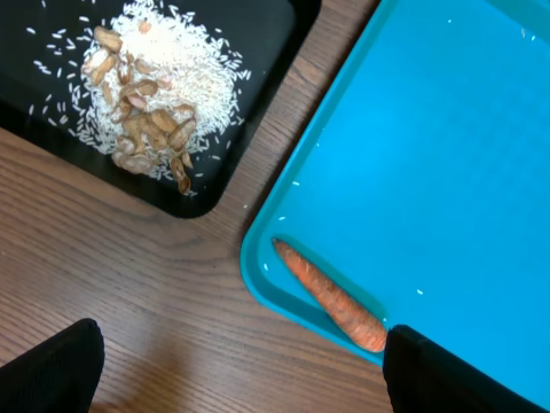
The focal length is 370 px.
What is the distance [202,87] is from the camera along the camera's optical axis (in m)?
0.270

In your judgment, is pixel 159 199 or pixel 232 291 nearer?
pixel 159 199

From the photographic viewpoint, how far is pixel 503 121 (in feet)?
1.015

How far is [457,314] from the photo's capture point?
0.338 meters

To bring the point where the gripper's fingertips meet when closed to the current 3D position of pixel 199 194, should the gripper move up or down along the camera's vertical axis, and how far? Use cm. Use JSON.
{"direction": "up", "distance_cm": 4.3}

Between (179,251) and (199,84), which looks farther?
(179,251)

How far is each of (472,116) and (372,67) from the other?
90 millimetres

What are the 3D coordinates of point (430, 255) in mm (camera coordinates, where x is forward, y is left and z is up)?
(324, -130, -41)

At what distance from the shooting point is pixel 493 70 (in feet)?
0.987

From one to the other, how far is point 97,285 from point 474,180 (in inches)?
12.71

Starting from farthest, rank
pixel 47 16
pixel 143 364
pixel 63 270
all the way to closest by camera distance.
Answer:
pixel 143 364, pixel 63 270, pixel 47 16

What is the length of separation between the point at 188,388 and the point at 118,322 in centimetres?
8.7

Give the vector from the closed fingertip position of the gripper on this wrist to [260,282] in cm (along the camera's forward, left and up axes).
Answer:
(21.0, 0.4, -2.8)

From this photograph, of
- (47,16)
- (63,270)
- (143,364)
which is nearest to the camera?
(47,16)

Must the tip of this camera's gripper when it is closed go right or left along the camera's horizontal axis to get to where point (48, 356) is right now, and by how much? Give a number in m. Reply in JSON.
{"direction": "left", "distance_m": 0.035}

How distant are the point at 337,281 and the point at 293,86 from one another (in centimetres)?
16.3

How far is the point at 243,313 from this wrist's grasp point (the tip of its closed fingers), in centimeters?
23.3

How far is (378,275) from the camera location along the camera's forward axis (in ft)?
1.059

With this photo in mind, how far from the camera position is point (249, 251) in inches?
11.60

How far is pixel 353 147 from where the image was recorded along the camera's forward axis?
30.0cm

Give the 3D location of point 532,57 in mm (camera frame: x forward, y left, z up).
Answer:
(303, -198, 115)

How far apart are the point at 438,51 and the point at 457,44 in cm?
1.6

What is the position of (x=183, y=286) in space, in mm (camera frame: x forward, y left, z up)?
(308, 77, -67)

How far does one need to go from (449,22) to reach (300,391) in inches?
12.98

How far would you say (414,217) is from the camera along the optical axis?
12.45 inches

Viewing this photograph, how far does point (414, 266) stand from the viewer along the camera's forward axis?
1.065 feet
